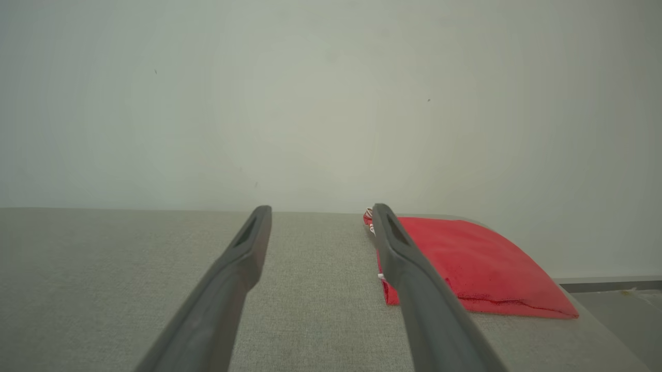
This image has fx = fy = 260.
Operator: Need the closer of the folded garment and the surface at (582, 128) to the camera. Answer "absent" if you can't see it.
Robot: The folded garment.
